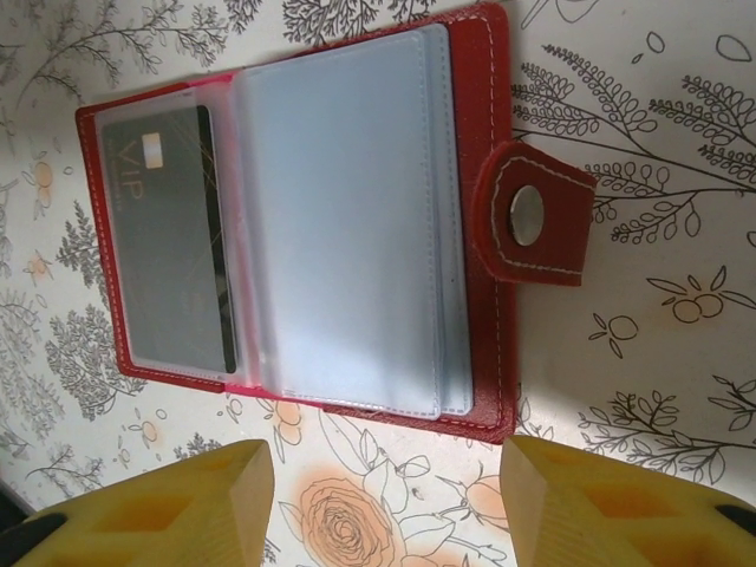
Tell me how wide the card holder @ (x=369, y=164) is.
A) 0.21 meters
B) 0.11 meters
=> B) 0.11 meters
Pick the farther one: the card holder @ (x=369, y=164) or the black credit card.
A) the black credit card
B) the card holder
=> A) the black credit card
